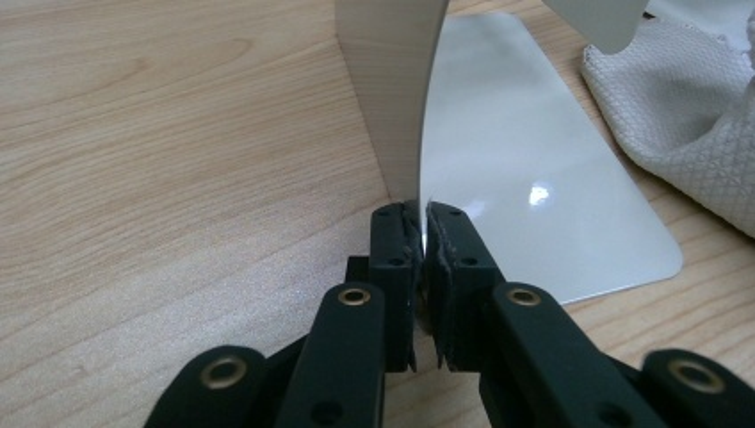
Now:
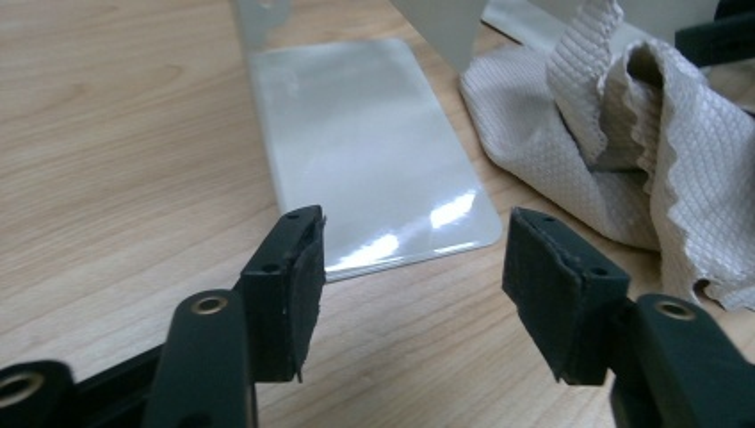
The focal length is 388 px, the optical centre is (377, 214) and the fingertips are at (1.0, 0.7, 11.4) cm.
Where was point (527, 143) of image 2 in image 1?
[707, 140]
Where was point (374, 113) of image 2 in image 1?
[488, 101]
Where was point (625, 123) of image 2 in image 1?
out of view
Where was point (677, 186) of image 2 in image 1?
out of view
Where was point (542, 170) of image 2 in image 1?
[724, 177]
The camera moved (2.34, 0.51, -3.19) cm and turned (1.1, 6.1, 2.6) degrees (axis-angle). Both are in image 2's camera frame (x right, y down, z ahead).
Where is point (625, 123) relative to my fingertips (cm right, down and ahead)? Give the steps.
In image 1: out of view, so can't triangulate
Depth ≈ 15.0 cm
Right of the camera = (x - centre x) · depth / focal length = (625 - 377) · 15.0 / 388 = 9.6 cm
Down from the camera = (y - centre y) · depth / focal length = (123 - 214) · 15.0 / 388 = -3.5 cm
From the fingertips = (right, down, depth) - fingertips = (9.6, -3.5, 15.0) - (1.0, 0.7, 11.4) = (8.6, -4.2, 3.6) cm
Between the fingers? no
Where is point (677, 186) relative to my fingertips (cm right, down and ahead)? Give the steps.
In image 1: out of view, so can't triangulate
Depth ≈ 13.1 cm
Right of the camera = (x - centre x) · depth / focal length = (677 - 377) · 13.1 / 388 = 10.1 cm
Down from the camera = (y - centre y) · depth / focal length = (186 - 214) · 13.1 / 388 = -0.9 cm
From the fingertips = (right, down, depth) - fingertips = (10.1, -0.9, 13.1) - (1.0, 0.7, 11.4) = (9.1, -1.6, 1.7) cm
Between the fingers? no
